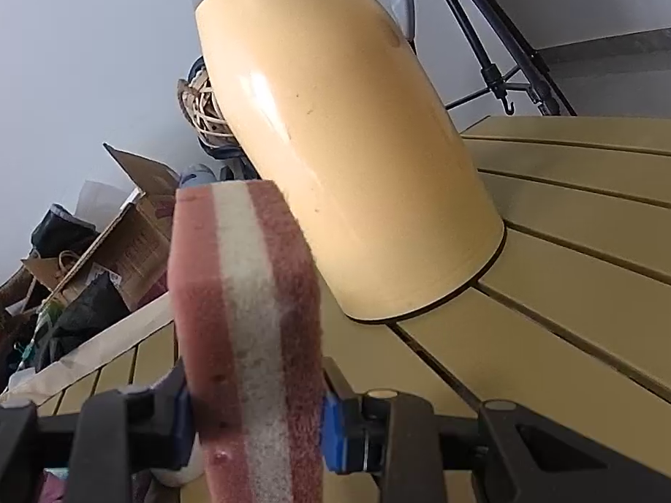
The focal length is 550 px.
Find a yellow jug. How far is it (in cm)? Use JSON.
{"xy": [330, 123], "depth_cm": 32.2}
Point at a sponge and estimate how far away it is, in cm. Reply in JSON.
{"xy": [249, 342], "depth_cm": 10.6}
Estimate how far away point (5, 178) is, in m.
1.144
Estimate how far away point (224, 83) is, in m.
0.355
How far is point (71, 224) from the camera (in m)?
1.027
